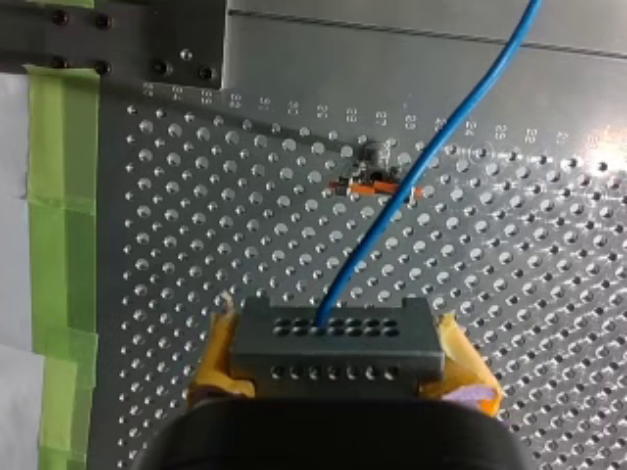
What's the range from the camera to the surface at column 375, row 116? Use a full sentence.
From the lens, the surface at column 375, row 116 is about 39.9 centimetres away.
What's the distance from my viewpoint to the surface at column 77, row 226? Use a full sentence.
The photo places the surface at column 77, row 226 at a depth of 43.7 centimetres.
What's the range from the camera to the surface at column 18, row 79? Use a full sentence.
The camera is separated from the surface at column 18, row 79 by 41.8 centimetres.
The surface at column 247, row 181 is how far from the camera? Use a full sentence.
The surface at column 247, row 181 appears at a camera distance of 41.7 centimetres.
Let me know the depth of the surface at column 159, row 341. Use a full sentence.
Relative to the camera, the surface at column 159, row 341 sits at a depth of 45.2 centimetres.
